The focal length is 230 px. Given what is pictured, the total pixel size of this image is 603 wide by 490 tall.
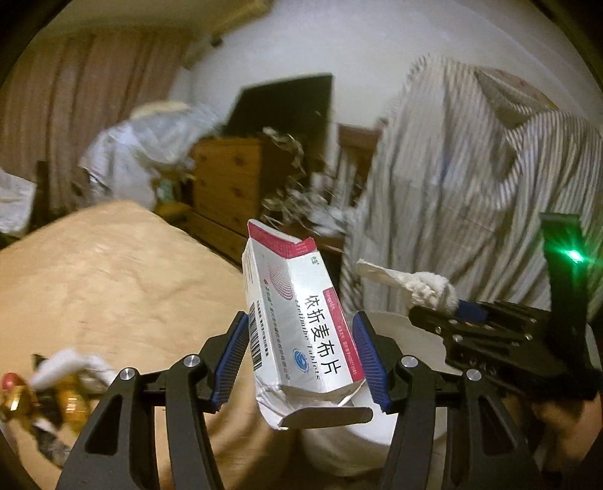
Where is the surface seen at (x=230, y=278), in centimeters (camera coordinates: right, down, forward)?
(-15.1, 4.6, 47.1)

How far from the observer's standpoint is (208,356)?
3.20 inches

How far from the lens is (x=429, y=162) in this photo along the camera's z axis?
618 mm

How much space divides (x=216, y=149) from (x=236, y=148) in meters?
0.24

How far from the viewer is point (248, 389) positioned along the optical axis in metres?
0.26

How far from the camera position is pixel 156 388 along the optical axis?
61 millimetres

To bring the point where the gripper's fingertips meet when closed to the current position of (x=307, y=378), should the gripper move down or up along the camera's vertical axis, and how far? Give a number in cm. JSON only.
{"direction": "down", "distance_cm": 2.2}

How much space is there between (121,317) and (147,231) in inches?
16.92

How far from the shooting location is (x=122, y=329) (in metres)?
0.31

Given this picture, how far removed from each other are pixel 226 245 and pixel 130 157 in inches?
45.60

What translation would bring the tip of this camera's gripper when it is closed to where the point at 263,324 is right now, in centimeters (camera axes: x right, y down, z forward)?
(-1.8, -0.3, -2.7)

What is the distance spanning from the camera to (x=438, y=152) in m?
0.59

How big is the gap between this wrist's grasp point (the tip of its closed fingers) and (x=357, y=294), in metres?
0.73

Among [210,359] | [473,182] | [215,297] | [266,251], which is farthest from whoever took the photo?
[473,182]

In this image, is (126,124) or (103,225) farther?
(126,124)

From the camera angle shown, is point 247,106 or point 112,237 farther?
point 247,106

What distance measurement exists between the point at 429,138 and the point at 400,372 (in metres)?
0.78

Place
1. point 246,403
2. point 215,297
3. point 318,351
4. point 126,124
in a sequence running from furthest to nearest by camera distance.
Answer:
point 126,124 → point 215,297 → point 246,403 → point 318,351

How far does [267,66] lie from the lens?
1358 millimetres

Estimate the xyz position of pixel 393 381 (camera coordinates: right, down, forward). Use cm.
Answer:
(3.3, 4.6, 7.2)

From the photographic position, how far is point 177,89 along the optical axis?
1.92 m

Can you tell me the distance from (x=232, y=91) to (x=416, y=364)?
90.05 inches

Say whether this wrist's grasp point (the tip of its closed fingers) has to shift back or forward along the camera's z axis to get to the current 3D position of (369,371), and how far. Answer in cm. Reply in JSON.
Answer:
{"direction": "back", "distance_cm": 4.7}

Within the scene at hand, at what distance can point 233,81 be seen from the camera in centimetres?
159.8

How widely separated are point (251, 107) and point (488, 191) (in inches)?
63.15

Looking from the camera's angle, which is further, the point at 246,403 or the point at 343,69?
the point at 343,69

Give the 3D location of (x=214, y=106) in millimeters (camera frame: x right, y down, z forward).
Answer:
(-865, -1472, 1821)
